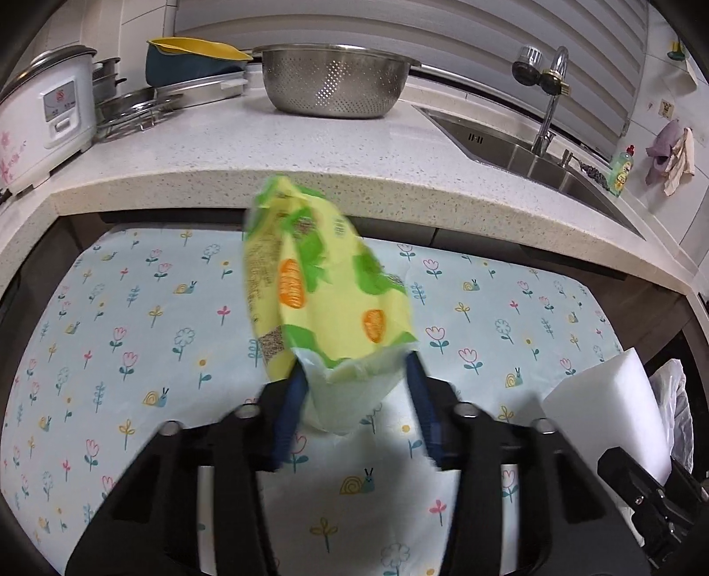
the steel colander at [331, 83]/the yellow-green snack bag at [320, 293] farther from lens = steel colander
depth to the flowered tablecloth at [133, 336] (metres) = 0.16
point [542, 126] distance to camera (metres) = 0.52
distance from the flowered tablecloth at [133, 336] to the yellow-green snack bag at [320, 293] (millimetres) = 169
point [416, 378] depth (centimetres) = 10
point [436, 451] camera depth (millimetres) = 65
